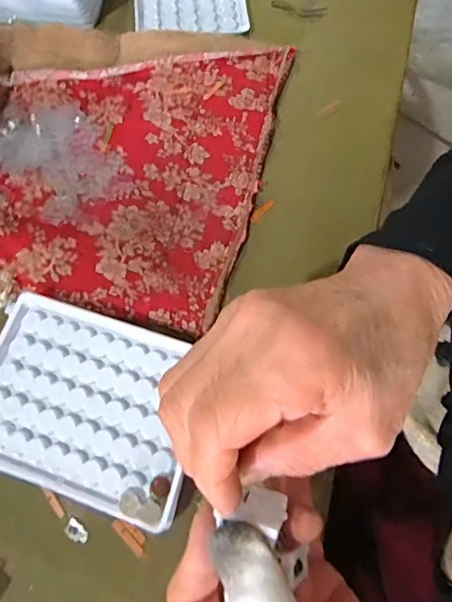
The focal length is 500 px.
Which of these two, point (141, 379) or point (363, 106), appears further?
point (363, 106)

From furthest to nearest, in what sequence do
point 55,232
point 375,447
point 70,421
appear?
1. point 55,232
2. point 70,421
3. point 375,447

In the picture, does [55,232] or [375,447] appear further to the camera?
[55,232]

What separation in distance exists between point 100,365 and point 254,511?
132 mm

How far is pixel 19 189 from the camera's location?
13.86 inches

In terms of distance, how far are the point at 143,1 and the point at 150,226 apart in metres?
0.213

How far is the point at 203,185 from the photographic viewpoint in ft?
1.145

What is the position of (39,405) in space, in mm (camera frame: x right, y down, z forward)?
(-108, 58, 304)

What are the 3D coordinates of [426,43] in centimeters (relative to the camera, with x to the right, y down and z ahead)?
(52.1, -66.7, 121.6)

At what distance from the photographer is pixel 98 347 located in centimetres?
31.0

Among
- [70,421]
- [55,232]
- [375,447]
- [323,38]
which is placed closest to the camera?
[375,447]

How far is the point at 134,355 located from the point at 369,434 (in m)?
0.157

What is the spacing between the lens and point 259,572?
8.30 inches

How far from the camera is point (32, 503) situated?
1.022 feet

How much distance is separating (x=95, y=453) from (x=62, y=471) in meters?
0.020

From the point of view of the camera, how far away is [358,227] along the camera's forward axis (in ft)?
1.139

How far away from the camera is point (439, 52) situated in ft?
3.993

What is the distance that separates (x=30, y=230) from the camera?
343 millimetres

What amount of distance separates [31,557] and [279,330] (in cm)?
22.0

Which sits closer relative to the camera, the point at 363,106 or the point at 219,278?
the point at 219,278

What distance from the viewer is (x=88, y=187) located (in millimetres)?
350

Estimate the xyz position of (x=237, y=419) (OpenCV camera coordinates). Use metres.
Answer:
(0.004, 0.038, 0.176)

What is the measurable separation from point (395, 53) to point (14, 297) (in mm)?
352
